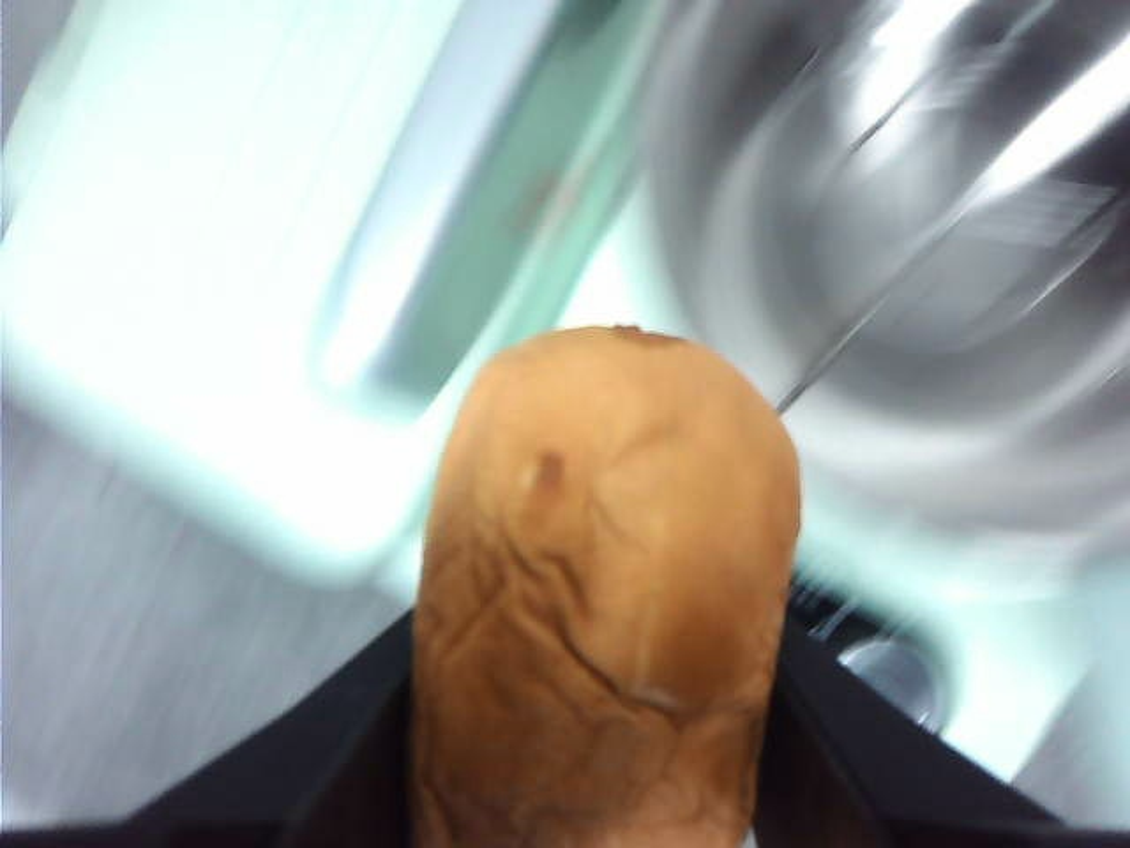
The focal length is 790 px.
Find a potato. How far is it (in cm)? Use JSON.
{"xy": [606, 599], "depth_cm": 8.3}
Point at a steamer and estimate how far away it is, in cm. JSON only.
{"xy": [919, 265], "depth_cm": 22.5}
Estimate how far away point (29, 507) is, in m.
0.350
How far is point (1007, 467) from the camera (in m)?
0.223
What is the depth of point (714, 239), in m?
0.235
